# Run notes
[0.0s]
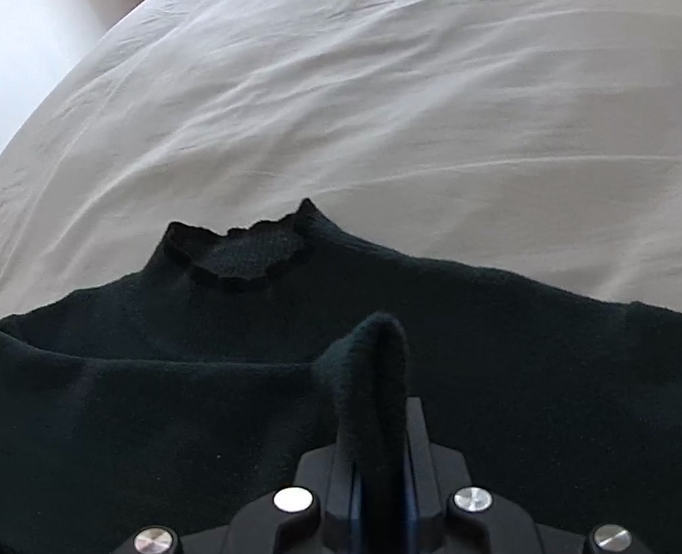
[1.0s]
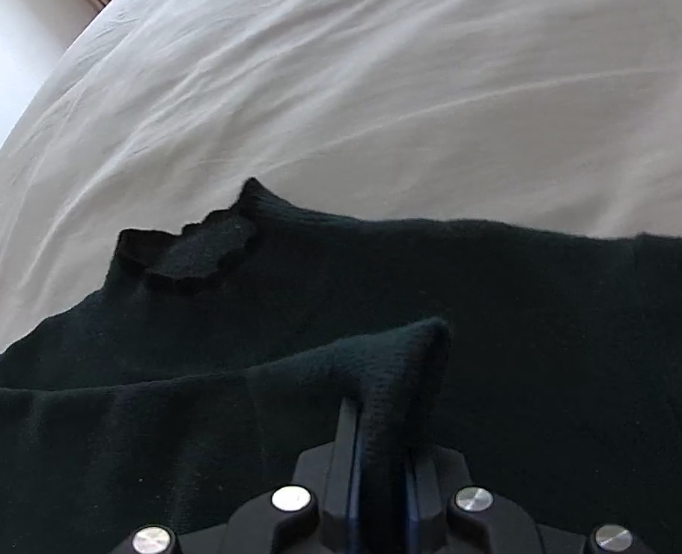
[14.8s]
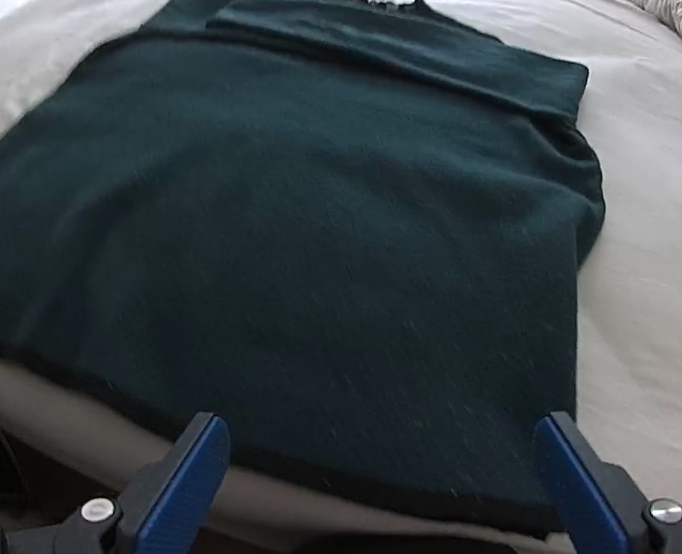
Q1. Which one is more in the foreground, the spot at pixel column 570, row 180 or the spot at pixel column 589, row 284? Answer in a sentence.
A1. Pretty sure it's the spot at pixel column 589, row 284.

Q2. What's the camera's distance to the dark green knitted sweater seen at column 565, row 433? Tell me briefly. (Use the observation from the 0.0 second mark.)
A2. About 144 millimeters from the camera.

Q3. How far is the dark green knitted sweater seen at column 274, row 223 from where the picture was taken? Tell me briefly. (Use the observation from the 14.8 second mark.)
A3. Somewhere near 233 millimeters.

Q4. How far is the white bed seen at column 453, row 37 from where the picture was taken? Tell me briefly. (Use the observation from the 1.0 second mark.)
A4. About 240 millimeters.

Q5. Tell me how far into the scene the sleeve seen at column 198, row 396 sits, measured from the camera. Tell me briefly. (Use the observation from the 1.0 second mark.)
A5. Close to 178 millimeters.

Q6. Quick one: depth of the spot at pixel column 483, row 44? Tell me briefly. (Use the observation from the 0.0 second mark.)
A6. Roughly 322 millimeters from the viewpoint.

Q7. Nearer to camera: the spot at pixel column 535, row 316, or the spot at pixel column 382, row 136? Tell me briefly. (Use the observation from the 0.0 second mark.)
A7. Going with the spot at pixel column 535, row 316.

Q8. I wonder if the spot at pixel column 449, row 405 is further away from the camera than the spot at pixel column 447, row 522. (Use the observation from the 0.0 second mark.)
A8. Yes

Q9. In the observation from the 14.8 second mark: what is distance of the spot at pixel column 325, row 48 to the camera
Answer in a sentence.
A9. Its depth is about 373 millimeters.

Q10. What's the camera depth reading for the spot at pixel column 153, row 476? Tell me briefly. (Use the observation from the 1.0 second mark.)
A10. 169 millimeters from the camera.

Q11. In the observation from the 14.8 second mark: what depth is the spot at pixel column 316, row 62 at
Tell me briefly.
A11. Depth: 365 millimeters.

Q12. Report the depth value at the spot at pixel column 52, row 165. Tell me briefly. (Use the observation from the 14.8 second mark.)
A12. Roughly 256 millimeters.

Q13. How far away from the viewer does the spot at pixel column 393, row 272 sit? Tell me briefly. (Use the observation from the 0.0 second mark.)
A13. Estimated at 207 millimeters.

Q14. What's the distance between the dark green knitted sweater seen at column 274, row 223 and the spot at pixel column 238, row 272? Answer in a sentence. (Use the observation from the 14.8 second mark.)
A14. It's about 35 millimeters.

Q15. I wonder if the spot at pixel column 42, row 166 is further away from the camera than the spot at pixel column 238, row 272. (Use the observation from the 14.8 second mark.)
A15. Yes

